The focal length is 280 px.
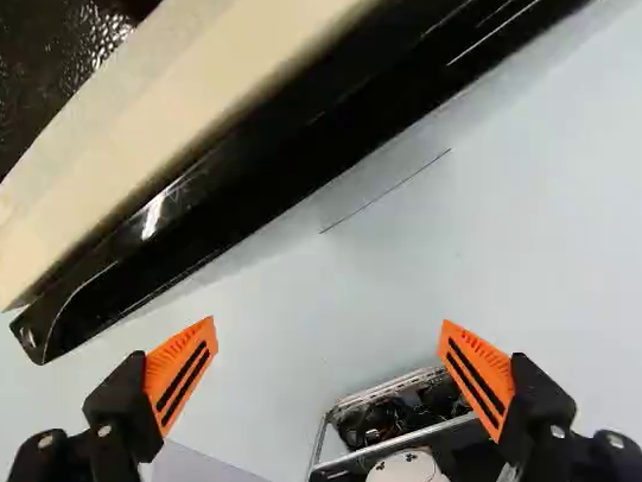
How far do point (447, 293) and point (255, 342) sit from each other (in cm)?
70.2

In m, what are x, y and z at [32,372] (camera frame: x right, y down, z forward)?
(-1.315, 0.597, 1.243)

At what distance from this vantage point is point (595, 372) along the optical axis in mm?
808

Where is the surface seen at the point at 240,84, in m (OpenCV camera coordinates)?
(-0.031, -0.061, 0.117)

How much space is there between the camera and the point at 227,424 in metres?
1.109

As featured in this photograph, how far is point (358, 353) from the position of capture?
963mm

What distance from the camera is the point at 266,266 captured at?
0.999 metres

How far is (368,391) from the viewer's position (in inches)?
35.85

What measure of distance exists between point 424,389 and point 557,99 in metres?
0.920

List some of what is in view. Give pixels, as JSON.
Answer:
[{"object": "cream strip", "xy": [177, 105]}]

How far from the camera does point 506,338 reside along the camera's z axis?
857mm

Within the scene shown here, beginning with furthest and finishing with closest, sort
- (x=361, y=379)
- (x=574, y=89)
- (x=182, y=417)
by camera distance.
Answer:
(x=182, y=417) > (x=361, y=379) > (x=574, y=89)

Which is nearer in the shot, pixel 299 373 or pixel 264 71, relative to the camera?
pixel 264 71

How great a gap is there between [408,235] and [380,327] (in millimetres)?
322

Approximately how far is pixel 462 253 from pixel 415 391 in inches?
18.47

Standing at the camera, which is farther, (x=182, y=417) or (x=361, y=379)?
(x=182, y=417)

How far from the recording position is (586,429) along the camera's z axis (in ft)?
2.712

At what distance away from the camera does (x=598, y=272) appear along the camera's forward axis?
0.783 metres
